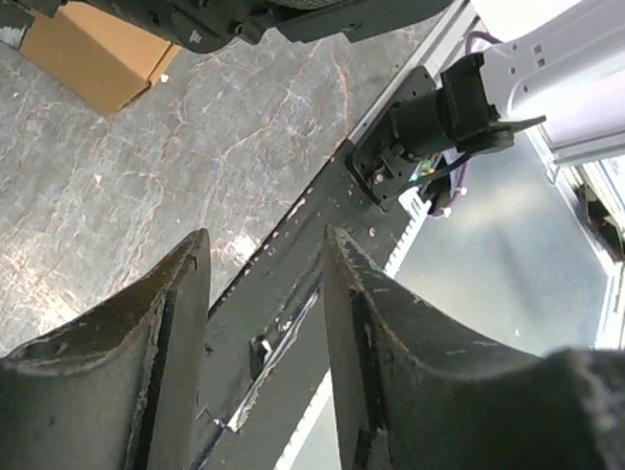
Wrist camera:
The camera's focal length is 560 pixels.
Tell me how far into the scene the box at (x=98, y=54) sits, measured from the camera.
0.329 meters
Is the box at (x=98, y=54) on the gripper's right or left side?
Left
